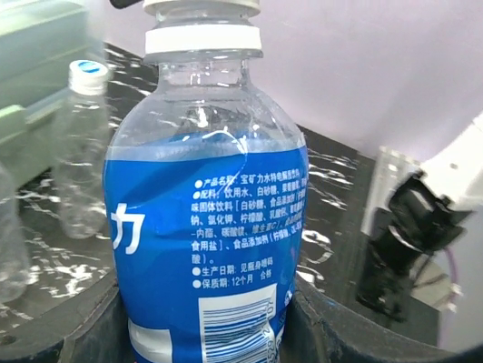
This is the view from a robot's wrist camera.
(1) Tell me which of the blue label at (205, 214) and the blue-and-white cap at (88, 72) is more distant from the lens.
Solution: the blue-and-white cap
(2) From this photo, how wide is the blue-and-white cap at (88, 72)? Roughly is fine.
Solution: 3 centimetres
